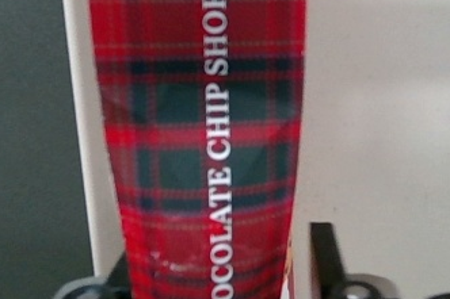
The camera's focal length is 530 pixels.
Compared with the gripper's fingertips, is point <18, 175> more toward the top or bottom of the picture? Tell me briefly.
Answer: Point <18, 175> is nearer the top of the picture than the gripper's fingertips.
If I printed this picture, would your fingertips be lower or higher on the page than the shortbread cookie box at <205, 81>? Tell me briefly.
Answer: The fingertips are lower in the picture.
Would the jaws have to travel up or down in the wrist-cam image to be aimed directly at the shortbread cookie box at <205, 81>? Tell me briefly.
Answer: Nudge it up.
